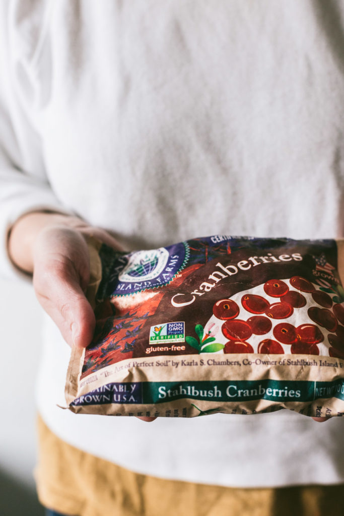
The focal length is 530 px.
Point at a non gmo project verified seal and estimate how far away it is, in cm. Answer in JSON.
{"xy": [167, 332], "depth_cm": 31.5}
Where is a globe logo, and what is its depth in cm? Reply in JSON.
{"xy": [145, 265], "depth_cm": 36.9}
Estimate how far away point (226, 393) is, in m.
0.300
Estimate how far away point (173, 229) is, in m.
0.415
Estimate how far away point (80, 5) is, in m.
0.394
